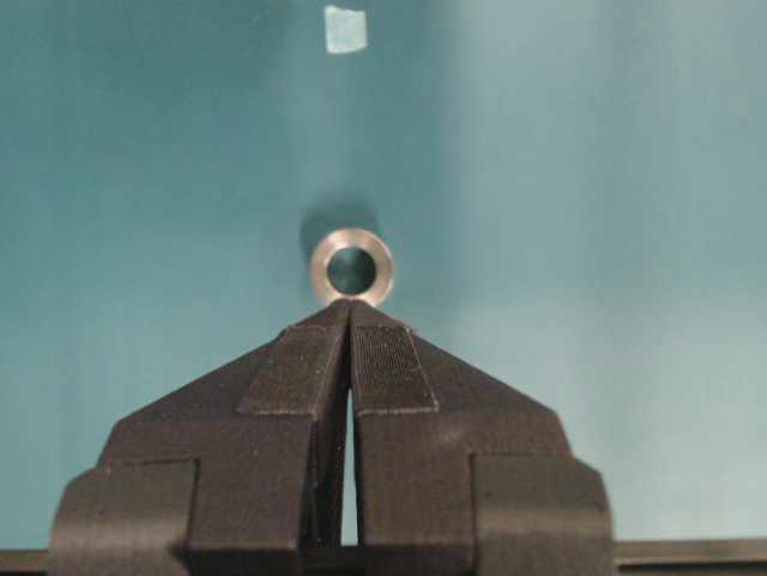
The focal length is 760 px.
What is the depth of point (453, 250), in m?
0.23
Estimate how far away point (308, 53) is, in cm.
22.5
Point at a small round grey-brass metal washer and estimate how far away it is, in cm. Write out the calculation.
Pixel: (361, 239)
Opposite edges: (310, 267), (393, 267)
Size in pixels = 393 − 310 = 83 px
Real size ≈ 2.4 cm
Distance from the camera = focal length × real size / size in pixels = 760 × 2.4 / 83 = 22.0 cm
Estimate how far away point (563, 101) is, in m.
0.23
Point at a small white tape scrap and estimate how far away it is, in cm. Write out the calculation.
Pixel: (344, 24)
Opposite edges: (326, 29), (366, 29)
Size in pixels = 366 − 326 = 40 px
Real size ≈ 1.2 cm
Distance from the camera = focal length × real size / size in pixels = 760 × 1.2 / 40 = 22.8 cm
